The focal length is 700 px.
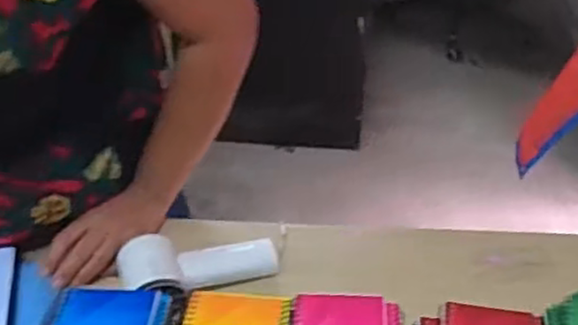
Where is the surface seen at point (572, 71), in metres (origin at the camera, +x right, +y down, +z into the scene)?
(0.653, -0.211, 1.569)

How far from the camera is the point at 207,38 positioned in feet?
2.613

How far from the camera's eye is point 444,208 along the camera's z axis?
2.664 meters

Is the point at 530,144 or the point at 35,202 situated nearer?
the point at 35,202

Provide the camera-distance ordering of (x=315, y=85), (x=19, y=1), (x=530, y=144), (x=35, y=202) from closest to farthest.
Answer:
(x=19, y=1) < (x=35, y=202) < (x=530, y=144) < (x=315, y=85)

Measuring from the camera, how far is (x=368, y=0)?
2273 millimetres

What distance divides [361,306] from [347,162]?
79.62 inches

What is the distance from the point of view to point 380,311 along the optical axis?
0.658 metres

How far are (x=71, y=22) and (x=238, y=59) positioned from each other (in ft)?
0.701

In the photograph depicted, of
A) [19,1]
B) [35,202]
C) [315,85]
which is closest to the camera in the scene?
[19,1]

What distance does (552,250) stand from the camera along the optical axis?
2.781 feet

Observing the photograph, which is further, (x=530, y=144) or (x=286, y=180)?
(x=286, y=180)

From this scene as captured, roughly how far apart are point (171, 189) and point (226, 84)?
142 millimetres

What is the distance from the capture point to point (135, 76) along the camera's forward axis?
828 millimetres

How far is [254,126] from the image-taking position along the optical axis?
2.579 meters

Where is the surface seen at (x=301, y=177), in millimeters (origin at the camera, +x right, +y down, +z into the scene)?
(50, 58, 2650)

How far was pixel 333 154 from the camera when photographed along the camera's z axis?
265.4 cm

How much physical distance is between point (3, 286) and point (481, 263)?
53.9cm

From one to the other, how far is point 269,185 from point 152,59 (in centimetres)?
179.5

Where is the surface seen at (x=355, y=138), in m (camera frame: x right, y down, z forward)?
(0.250, -0.090, 2.613)

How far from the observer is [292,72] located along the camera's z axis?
2474 mm

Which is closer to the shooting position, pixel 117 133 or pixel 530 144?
pixel 117 133
